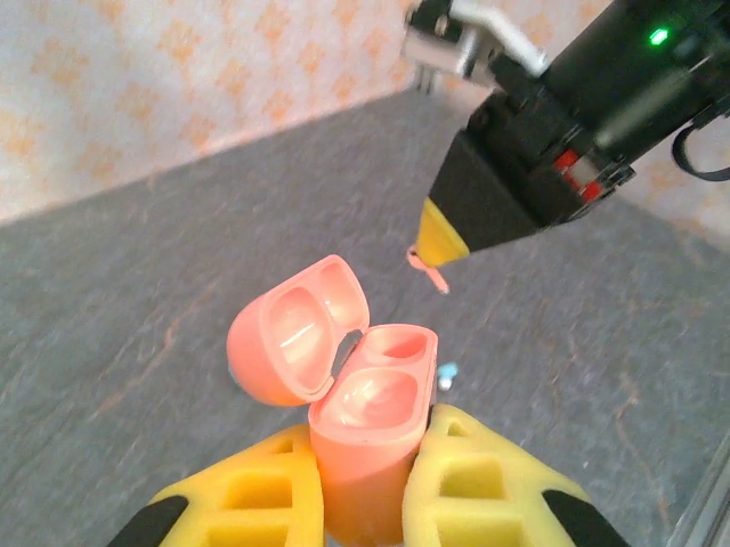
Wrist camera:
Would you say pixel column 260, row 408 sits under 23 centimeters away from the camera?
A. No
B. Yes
A. No
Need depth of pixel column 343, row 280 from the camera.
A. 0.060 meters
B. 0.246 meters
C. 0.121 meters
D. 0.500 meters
C. 0.121 meters
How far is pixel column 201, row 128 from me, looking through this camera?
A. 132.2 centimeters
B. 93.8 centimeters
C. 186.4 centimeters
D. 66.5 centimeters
D. 66.5 centimeters
